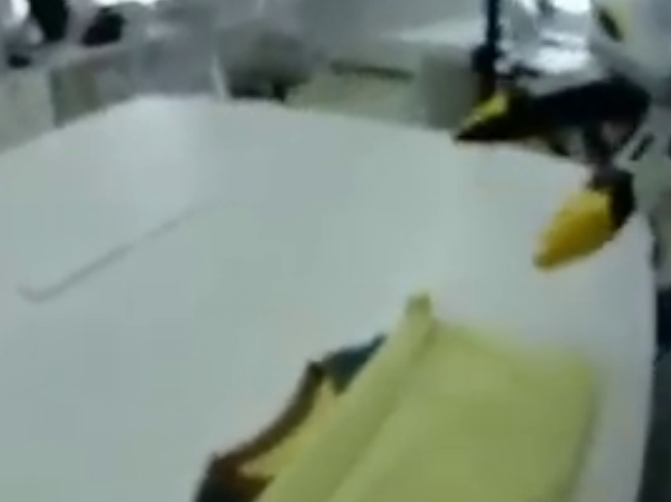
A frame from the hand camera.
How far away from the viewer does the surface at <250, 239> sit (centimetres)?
60.6
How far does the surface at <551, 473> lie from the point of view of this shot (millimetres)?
323
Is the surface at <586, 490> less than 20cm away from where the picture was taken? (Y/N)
N
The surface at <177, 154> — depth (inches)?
34.7
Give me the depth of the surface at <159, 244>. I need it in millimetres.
596
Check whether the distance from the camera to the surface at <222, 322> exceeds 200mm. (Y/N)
Y
